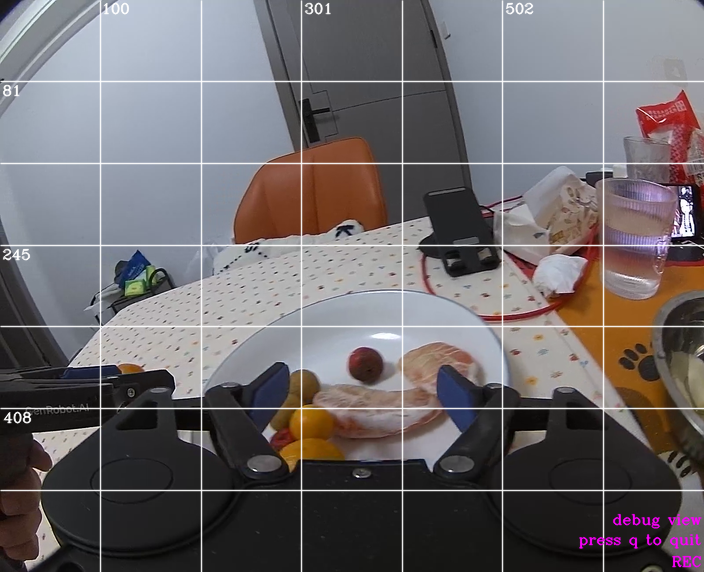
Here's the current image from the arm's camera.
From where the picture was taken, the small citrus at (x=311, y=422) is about 0.17 m away.
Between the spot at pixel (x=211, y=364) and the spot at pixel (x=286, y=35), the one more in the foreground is the spot at pixel (x=211, y=364).
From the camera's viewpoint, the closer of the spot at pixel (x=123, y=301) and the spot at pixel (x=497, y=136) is the spot at pixel (x=497, y=136).
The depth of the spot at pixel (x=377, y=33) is 1.31 m.
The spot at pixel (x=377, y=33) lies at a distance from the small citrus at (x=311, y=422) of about 1.81 m.
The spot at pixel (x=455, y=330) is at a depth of 0.22 m.
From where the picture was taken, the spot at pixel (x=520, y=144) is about 1.04 m away.
